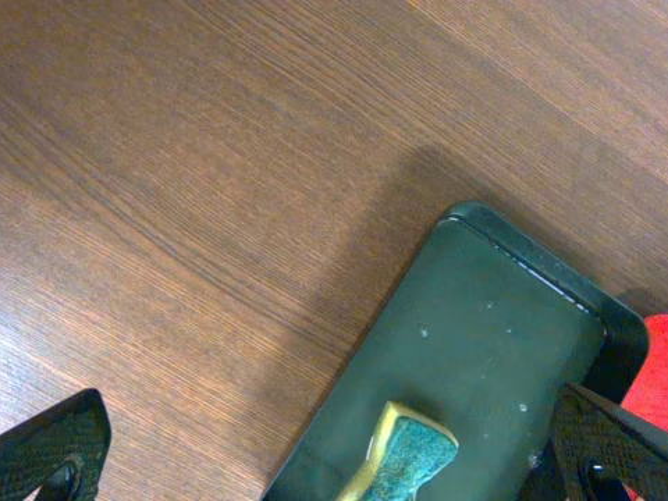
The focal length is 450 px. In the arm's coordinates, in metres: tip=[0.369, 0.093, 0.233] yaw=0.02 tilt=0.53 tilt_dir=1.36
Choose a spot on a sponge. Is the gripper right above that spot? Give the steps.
Sponge: at (414, 446)
Spot straight below the gripper: (289, 316)
Offset right in the picture ≈ 0.085 m
Offset up in the picture ≈ -0.088 m
Picture right, in the arm's axes = (cos(yaw), sin(yaw)) = (cos(0.02), sin(0.02)) = (1.000, 0.020)
Picture up, in the arm's axes = (-sin(yaw), cos(yaw)) = (-0.020, 1.000)
Move = offset right × picture right + offset up × picture up = 0.085 × (1.000, 0.020) + (-0.088) × (-0.020, 1.000) = (0.087, -0.086) m
Goal = tip + move = (0.369, 0.093) + (0.087, -0.086) = (0.456, 0.007) m
Length of the move = √(0.087² + (-0.086)²) = 0.122 m
Lined up (within 0.02 m)? 0.122 ≥ 0.02, so no
